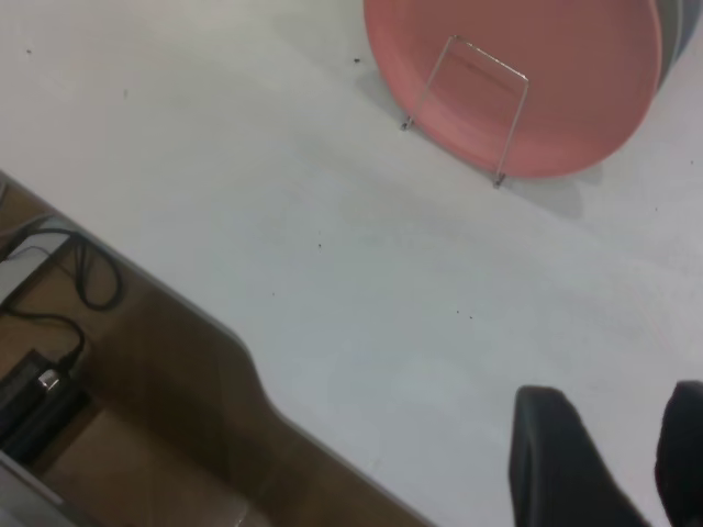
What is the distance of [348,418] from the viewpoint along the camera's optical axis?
416 millimetres

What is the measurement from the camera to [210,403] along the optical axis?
130.7cm

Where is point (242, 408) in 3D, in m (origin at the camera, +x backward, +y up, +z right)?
(-1.307, -0.274, -0.202)

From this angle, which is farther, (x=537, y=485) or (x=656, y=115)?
(x=656, y=115)

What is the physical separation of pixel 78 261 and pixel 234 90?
102.3 centimetres

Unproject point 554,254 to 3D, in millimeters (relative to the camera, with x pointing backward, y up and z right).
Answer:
(-480, 11, 149)

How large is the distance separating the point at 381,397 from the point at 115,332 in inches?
41.49

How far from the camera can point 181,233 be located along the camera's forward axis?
459 mm

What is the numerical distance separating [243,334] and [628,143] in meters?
0.335

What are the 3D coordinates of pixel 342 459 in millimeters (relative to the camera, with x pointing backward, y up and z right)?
(-406, -116, -2)

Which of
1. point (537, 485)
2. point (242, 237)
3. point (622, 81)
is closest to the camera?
point (537, 485)

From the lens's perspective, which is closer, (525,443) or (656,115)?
(525,443)

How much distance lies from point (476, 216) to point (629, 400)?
0.160 meters

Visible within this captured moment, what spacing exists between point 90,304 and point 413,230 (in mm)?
1070

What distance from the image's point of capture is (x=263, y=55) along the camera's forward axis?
530mm

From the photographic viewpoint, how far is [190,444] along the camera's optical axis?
127.3cm

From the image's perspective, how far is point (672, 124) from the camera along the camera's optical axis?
21.27 inches

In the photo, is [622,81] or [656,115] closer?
[622,81]

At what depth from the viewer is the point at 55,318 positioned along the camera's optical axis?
4.462ft

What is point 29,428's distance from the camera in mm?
1220

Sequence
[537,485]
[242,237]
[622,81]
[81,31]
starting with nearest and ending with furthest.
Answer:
[537,485] → [622,81] → [242,237] → [81,31]

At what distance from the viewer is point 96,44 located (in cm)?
51.9

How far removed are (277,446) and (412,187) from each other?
904 millimetres
